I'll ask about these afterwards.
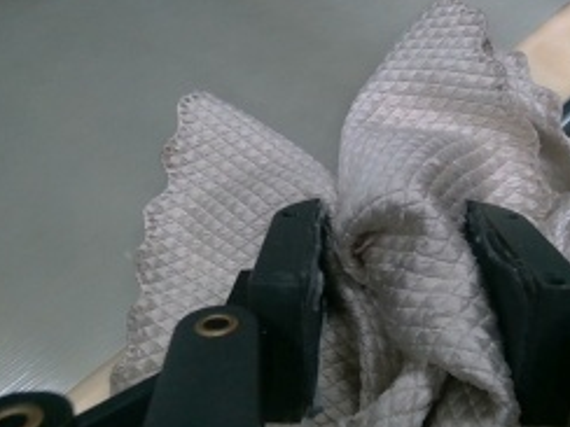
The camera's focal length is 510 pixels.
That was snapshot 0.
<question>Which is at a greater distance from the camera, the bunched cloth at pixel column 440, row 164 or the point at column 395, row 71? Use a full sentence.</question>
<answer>Between the point at column 395, row 71 and the bunched cloth at pixel column 440, row 164, the one that lies farther from the camera is the point at column 395, row 71.</answer>
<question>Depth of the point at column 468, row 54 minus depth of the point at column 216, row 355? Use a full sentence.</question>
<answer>Compared with the point at column 216, row 355, the point at column 468, row 54 is farther from the lens by 5.6 cm.</answer>
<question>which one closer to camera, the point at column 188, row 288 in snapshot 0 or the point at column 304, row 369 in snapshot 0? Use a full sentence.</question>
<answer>Of the point at column 304, row 369 in snapshot 0 and the point at column 188, row 288 in snapshot 0, the one nearer the lens is the point at column 304, row 369 in snapshot 0.</answer>
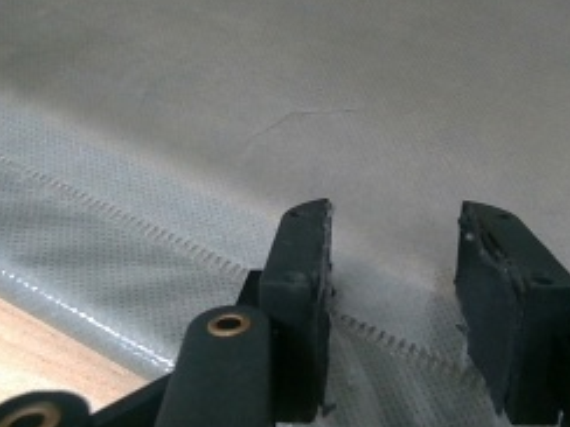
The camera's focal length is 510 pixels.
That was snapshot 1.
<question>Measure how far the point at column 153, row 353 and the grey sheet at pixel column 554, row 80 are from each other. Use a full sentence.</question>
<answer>The grey sheet at pixel column 554, row 80 lies at a distance from the point at column 153, row 353 of about 12.6 cm.</answer>
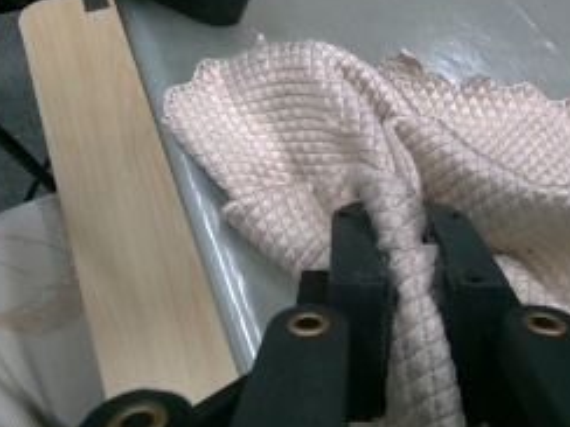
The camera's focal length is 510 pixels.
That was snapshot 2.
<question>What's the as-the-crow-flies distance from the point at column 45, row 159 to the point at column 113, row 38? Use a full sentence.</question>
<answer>distance from the point at column 45, row 159 to the point at column 113, row 38 is roughly 81.8 cm</answer>
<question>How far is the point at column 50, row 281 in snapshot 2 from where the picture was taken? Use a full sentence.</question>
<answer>The scene depth at the point at column 50, row 281 in snapshot 2 is 39.0 cm.</answer>
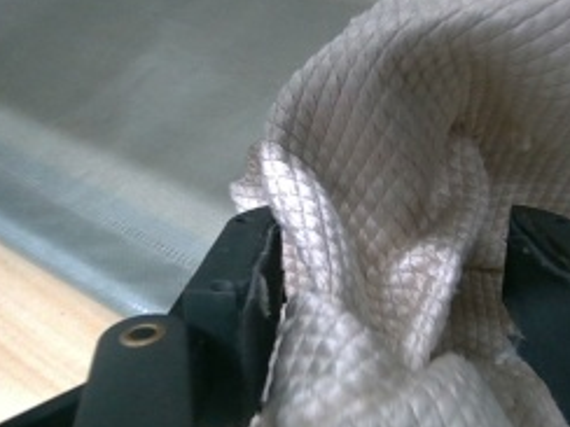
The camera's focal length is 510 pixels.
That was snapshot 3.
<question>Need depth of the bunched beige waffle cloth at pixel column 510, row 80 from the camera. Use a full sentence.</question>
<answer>From the lens, the bunched beige waffle cloth at pixel column 510, row 80 is about 8.3 cm away.</answer>
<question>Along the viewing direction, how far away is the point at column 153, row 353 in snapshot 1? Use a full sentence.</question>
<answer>Relative to the camera, the point at column 153, row 353 in snapshot 1 sits at a depth of 9.5 cm.</answer>
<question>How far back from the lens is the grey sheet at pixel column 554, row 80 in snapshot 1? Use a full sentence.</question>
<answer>The camera is separated from the grey sheet at pixel column 554, row 80 in snapshot 1 by 13.7 cm.</answer>
